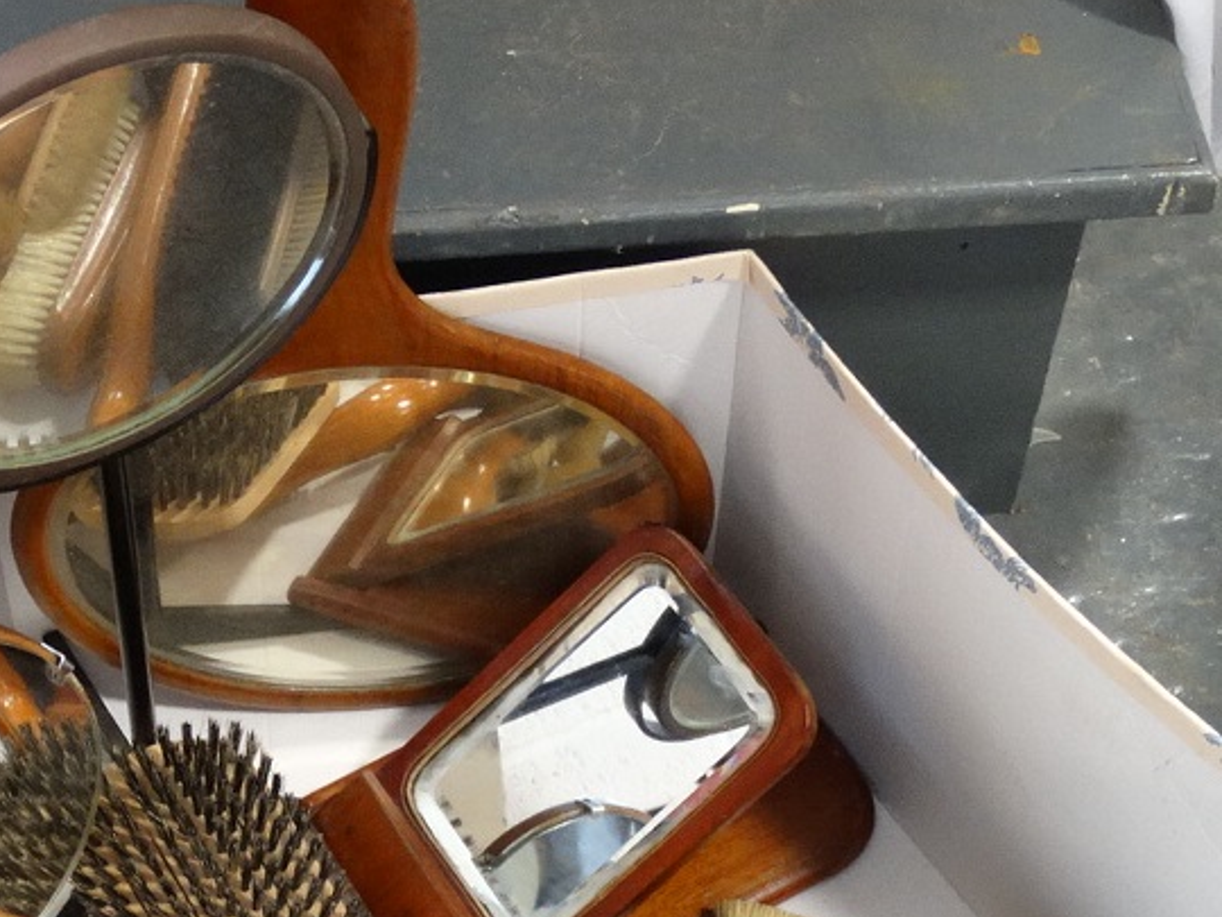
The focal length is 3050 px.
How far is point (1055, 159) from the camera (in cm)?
108.2
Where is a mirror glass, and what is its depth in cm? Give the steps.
Location: (351, 528)
Opposite edges: (30, 583), (664, 478)
Size in the image = √((664 − 30)² + (583 − 478)²) = 643 px
Actual size ≈ 22.9 cm
Depth = focal length × actual size / size in the image = 3050 × 22.9 / 643 = 108.6 cm
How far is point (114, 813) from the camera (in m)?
1.000
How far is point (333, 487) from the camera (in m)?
1.069
